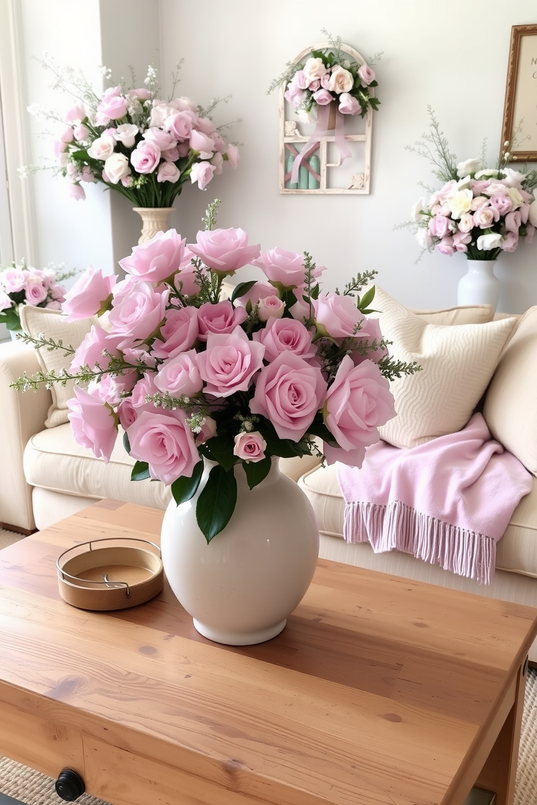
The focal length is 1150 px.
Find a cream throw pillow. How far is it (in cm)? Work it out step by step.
Location: (440, 371)
Edges: (419, 443), (447, 326)
Apparent size = sqrt((447 - 419)^2 + (443 - 326)^2) = 120 px
Physical size: about 29.4 cm
Depth = focal length * physical size / apparent size = 1150 * 29.4 / 120 = 281.8 cm
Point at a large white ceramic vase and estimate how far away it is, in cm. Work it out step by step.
Location: (243, 560)
Edges: (198, 631), (295, 483)
Apparent size = sqrt((295 - 198)^2 + (631 - 483)^2) = 177 px
Physical size: about 29.5 cm
Depth = focal length * physical size / apparent size = 1150 * 29.5 / 177 = 191.7 cm
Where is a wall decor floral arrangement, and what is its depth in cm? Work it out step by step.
Location: (326, 120)
Edges: (321, 192), (331, 36)
Apparent size = sqrt((331 - 321)^2 + (192 - 36)^2) = 156 px
Physical size: about 51.5 cm
Depth = focal length * physical size / apparent size = 1150 * 51.5 / 156 = 379.6 cm
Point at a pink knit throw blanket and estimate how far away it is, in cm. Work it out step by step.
Location: (437, 499)
Edges: (345, 504), (529, 491)
Apparent size = sqrt((529 - 345)^2 + (504 - 491)^2) = 184 px
Physical size: about 42.4 cm
Depth = focal length * physical size / apparent size = 1150 * 42.4 / 184 = 265.0 cm
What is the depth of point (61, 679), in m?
1.885
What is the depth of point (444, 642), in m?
2.000
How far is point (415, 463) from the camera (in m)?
2.686
